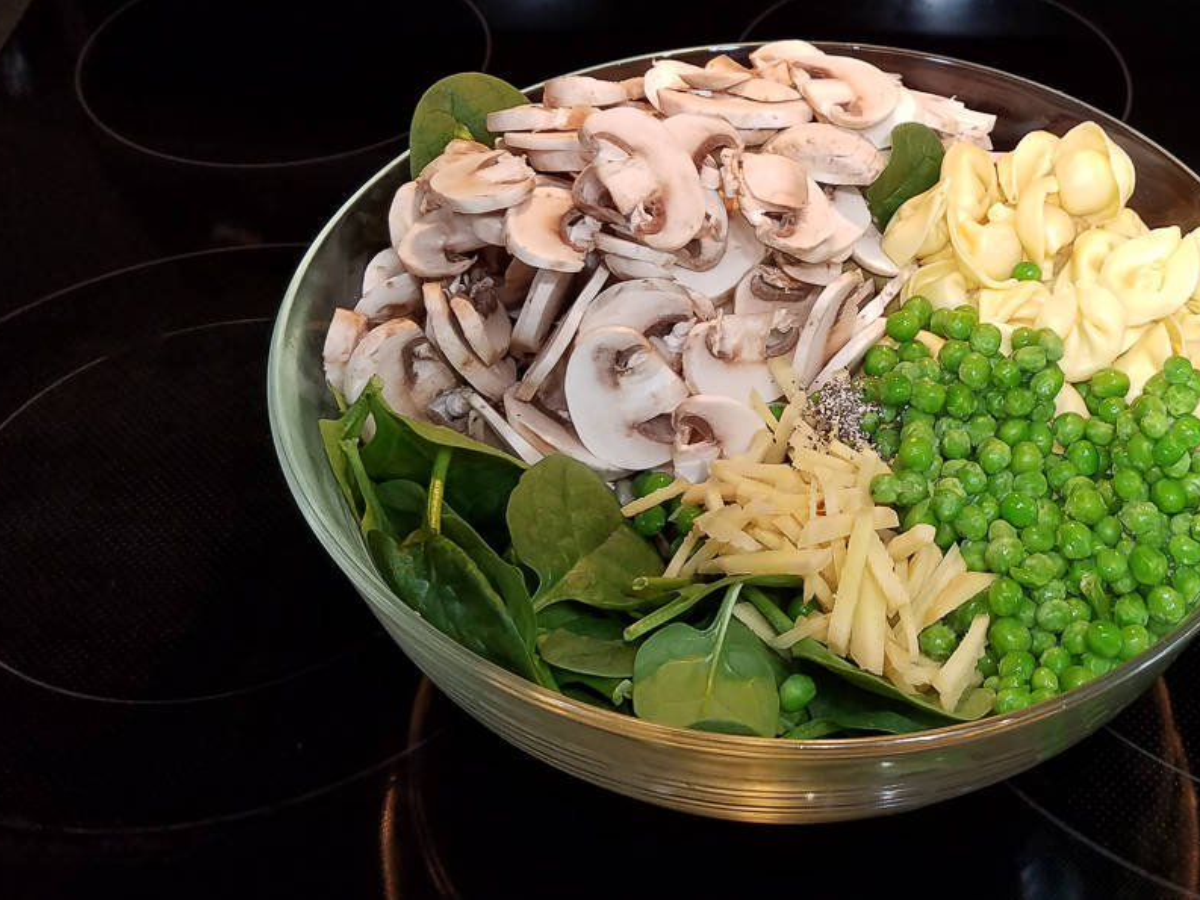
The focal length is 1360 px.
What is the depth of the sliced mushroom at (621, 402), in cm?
37.6
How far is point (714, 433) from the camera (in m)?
0.376
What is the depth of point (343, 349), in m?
0.379
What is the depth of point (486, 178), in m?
0.374
